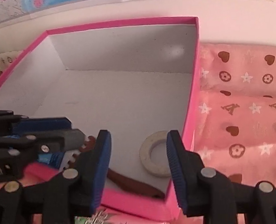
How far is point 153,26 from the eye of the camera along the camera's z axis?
0.905ft

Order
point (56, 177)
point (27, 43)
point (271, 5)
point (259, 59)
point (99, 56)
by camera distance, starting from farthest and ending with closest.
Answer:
point (27, 43) > point (99, 56) > point (259, 59) > point (271, 5) > point (56, 177)

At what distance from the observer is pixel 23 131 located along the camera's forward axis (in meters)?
0.17

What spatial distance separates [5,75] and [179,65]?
294 millimetres

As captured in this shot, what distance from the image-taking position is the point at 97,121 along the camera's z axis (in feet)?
0.99

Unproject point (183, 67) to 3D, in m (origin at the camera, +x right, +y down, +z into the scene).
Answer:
(0.077, -0.073, 0.317)

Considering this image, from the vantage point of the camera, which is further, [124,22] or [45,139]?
[124,22]

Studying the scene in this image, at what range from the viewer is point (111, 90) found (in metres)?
0.34

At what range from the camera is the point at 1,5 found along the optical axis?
1.217 feet

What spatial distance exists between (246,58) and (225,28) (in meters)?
0.06

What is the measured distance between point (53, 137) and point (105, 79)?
0.24 m

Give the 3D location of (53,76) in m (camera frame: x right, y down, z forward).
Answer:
(-0.177, -0.070, 0.384)

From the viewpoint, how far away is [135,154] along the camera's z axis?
24.9cm

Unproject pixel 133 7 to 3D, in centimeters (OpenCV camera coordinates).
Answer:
(-0.7, -17.3, 29.8)

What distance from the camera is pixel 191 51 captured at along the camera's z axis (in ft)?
0.94

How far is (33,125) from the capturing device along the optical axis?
17.1cm

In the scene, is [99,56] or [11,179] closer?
[11,179]

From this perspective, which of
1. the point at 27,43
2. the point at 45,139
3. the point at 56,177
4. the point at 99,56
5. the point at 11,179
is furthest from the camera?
the point at 27,43

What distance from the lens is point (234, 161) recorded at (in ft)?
0.70

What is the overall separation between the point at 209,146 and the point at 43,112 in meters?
0.29

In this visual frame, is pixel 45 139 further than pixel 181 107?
No

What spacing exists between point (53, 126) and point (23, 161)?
80 mm

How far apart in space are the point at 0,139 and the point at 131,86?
0.25m
